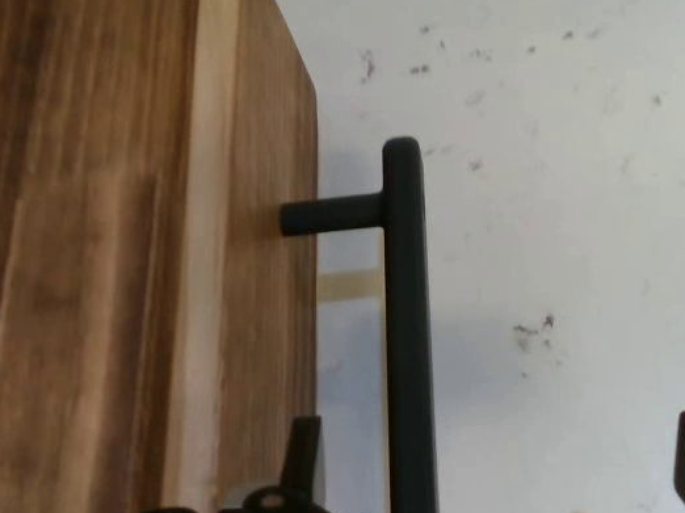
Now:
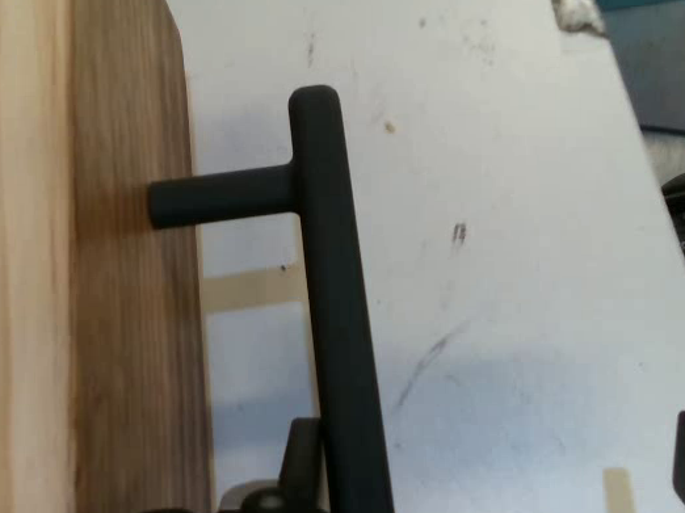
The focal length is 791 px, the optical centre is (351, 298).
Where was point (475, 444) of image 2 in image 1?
out of view
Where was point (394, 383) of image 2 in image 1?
out of view
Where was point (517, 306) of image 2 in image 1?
out of view
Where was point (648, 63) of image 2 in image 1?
out of view
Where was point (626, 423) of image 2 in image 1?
out of view
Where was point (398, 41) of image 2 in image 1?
out of view
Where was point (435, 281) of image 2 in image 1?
out of view
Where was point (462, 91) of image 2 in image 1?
out of view
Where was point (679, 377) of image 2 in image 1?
out of view
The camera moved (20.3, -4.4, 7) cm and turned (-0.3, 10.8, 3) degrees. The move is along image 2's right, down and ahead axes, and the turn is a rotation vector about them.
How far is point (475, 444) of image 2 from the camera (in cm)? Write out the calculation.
Match in image 1: out of view, so can't triangulate
Depth by eye ≈ 25.1 cm
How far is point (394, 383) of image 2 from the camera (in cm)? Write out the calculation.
Match in image 1: out of view, so can't triangulate
Depth by eye ≈ 26.0 cm
